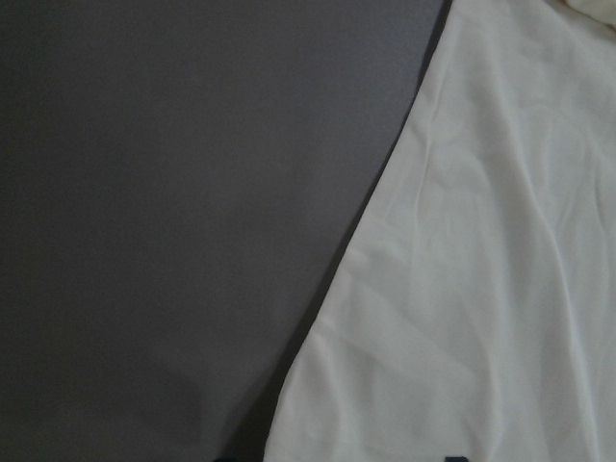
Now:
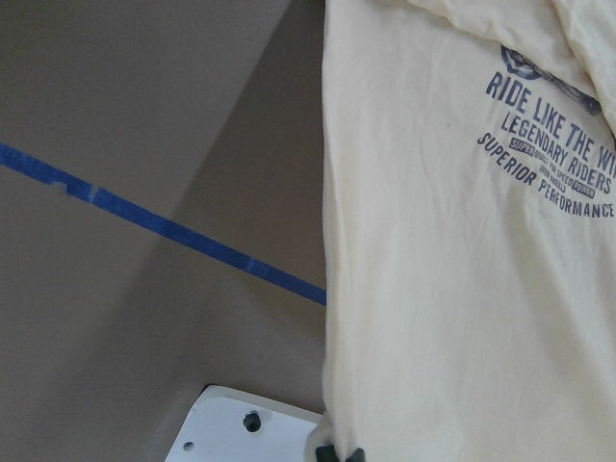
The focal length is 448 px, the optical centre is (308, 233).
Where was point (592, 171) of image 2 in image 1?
out of view
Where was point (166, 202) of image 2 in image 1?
out of view
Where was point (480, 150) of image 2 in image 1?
out of view
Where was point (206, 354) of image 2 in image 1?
out of view
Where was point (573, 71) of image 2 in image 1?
out of view
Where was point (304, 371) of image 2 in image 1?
out of view
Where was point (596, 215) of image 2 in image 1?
out of view
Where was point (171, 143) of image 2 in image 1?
out of view
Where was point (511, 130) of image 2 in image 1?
out of view
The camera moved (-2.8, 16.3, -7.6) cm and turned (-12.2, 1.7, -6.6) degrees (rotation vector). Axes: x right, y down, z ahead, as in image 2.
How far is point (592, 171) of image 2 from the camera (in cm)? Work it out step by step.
Match in image 1: out of view, so can't triangulate
Estimated depth ≈ 33.8 cm
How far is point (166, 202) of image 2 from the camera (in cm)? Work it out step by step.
Match in image 1: out of view, so can't triangulate
Estimated depth ≈ 26.3 cm
